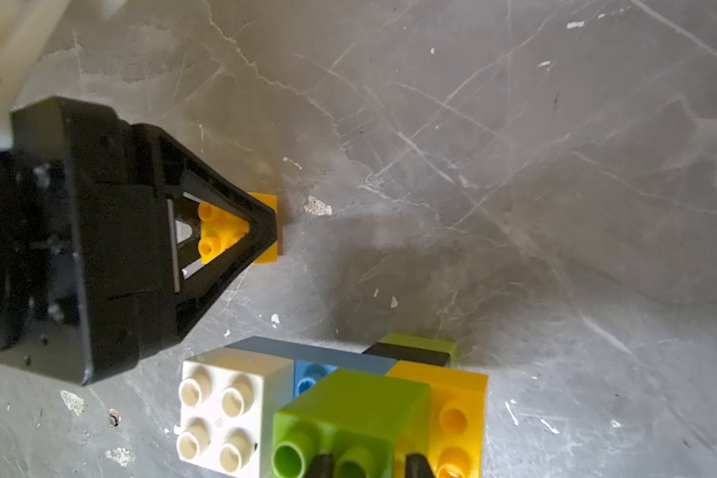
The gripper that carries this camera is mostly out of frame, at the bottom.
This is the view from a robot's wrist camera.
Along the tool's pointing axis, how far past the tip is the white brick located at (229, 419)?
0.025 m

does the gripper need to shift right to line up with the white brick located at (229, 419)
No

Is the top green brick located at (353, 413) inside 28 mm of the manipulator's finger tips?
Yes

